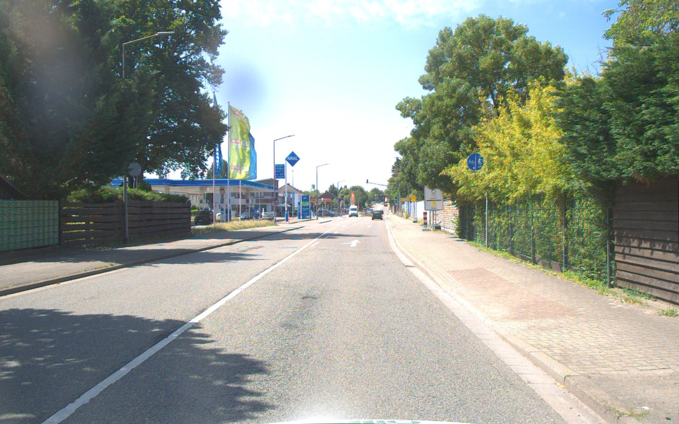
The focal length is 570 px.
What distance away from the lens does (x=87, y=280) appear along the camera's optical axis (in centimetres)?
1326

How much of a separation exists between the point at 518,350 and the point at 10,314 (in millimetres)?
7472

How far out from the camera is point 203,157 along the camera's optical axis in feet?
131

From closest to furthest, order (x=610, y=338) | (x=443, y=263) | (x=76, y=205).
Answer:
1. (x=610, y=338)
2. (x=443, y=263)
3. (x=76, y=205)

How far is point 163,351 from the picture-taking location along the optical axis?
252 inches

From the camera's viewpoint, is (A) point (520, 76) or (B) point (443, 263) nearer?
(B) point (443, 263)

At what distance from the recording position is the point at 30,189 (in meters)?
17.8

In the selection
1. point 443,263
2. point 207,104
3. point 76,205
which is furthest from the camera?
point 207,104

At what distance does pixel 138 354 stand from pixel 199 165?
1312 inches

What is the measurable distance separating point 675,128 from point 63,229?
19.1m

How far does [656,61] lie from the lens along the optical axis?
22.4ft

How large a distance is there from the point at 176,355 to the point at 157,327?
5.16ft

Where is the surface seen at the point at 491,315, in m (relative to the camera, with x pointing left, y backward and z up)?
(-2.21, -8.64, -1.54)

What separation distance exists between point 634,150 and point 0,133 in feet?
53.8

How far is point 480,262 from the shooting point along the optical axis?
1524 cm

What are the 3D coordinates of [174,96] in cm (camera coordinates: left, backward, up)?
(994, -3333, 625)

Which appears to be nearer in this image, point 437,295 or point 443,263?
point 437,295

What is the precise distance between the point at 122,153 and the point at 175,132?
539 inches

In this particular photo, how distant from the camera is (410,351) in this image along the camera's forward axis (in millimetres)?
6368

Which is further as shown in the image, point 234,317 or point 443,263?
point 443,263

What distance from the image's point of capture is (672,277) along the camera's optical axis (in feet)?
27.9

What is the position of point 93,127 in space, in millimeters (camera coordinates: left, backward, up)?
(7745, -17559, 2378)

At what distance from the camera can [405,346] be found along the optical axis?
21.5 ft
